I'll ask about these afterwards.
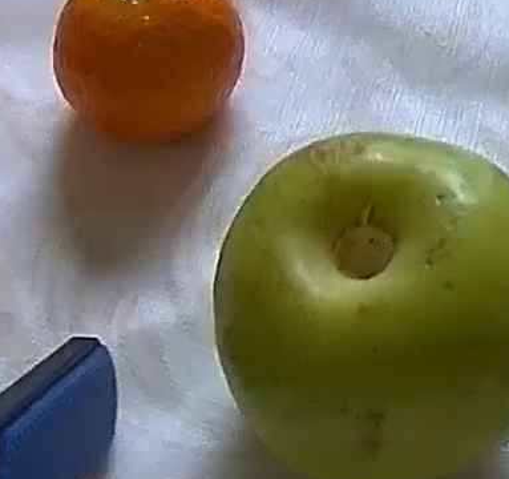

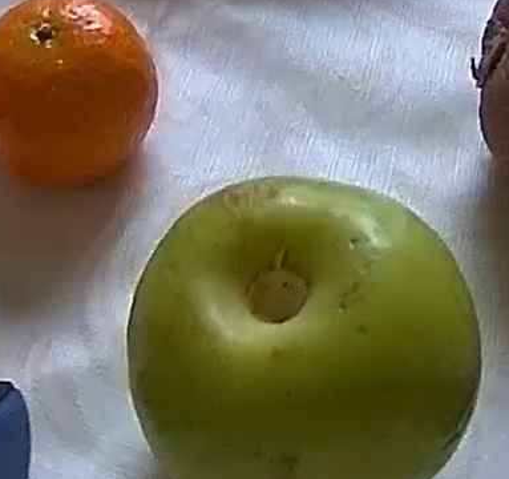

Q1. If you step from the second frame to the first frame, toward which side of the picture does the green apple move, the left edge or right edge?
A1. right edge

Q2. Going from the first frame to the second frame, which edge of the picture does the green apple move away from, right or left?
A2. right

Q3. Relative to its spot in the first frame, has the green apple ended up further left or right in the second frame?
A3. left

